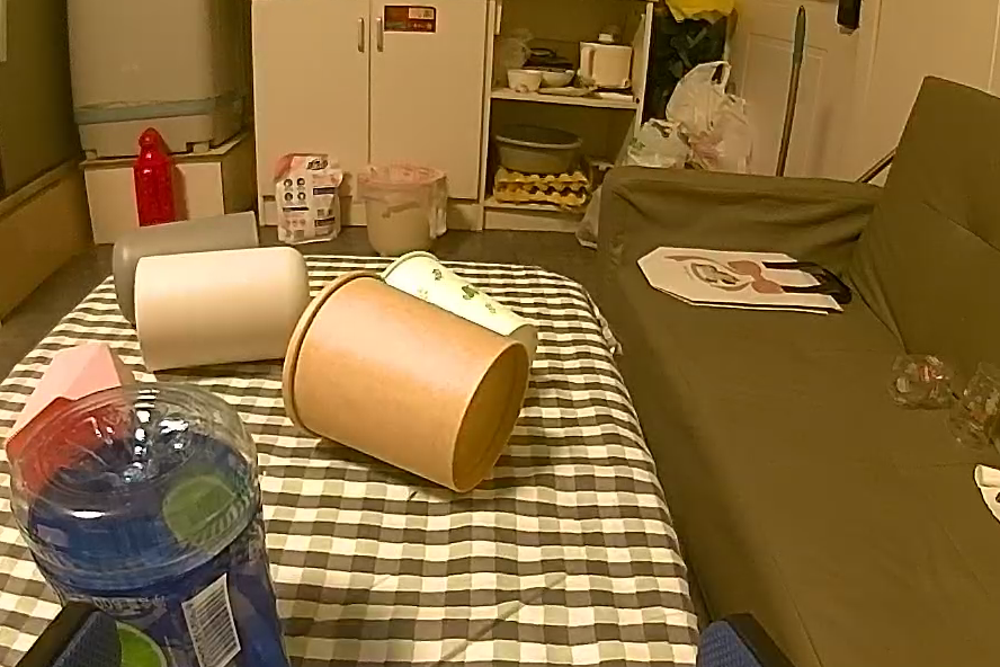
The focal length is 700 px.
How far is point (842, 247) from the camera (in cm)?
109.5
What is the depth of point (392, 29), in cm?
176.5
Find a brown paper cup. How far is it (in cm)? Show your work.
Location: (384, 373)
Endpoints: (369, 454), (437, 307)
Size in the image = √((437 - 369)² + (454 - 307)²) = 162 px
Actual size ≈ 7.1 cm
Depth = focal length · actual size / size in the image = 700 · 7.1 / 162 = 30.7 cm
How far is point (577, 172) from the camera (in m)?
2.073
